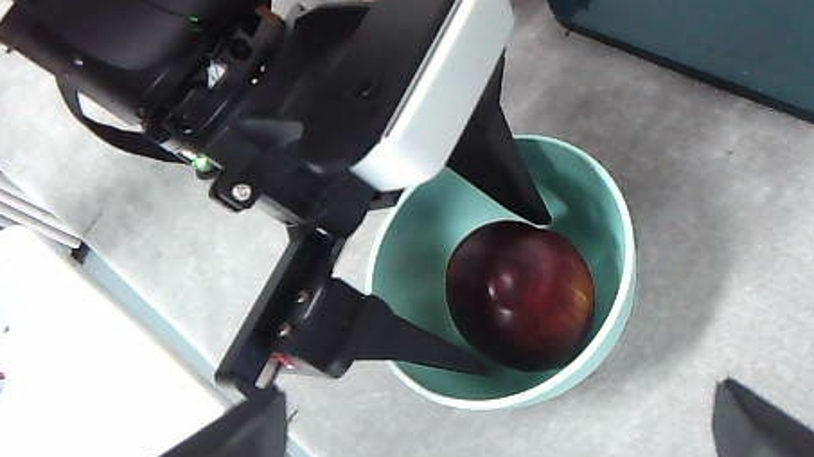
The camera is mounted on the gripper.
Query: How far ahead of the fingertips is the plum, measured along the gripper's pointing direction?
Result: ~173 millimeters
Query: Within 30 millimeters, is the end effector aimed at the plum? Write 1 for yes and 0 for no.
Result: 0
